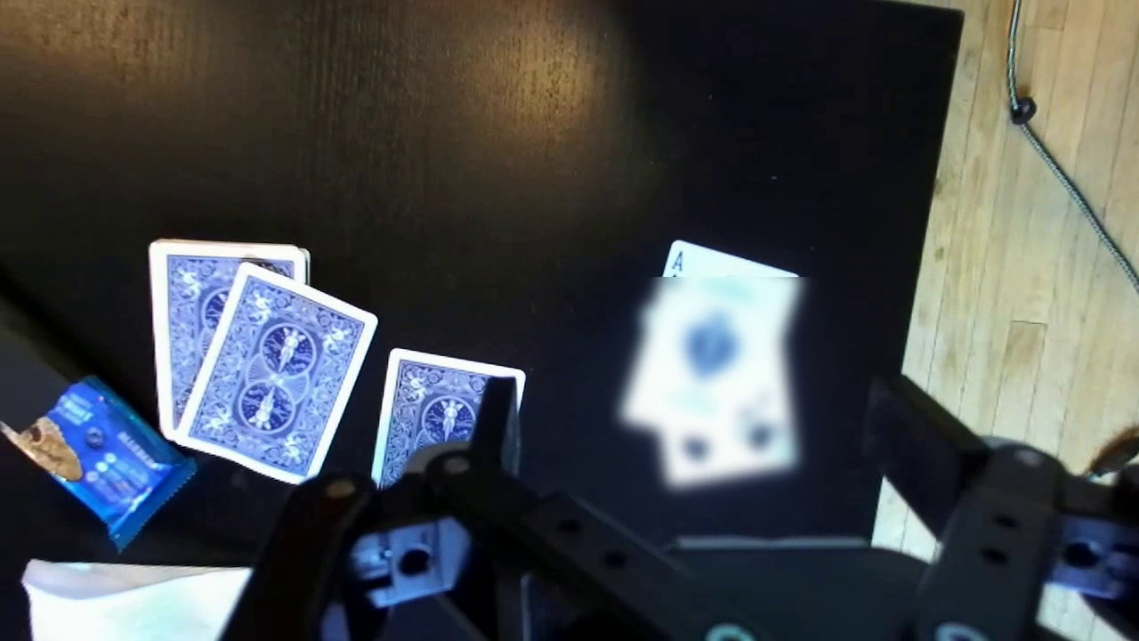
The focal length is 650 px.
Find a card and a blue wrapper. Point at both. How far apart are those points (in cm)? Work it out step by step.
Card: pixel (290, 344), depth ~ 30.1 cm
Blue wrapper: pixel (92, 443), depth ~ 29.2 cm
Gap in the image plane ~ 9.5 cm
Depth gap = 30.1 - 29.2 = 0.9 cm
Total distance = sqrt(gap in the image plane**2 + depth gap**2) = sqrt(9.5**2 + 0.9**2) = 9.5 cm
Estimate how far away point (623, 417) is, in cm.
31.7
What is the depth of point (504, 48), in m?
0.295
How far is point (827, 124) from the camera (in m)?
0.302
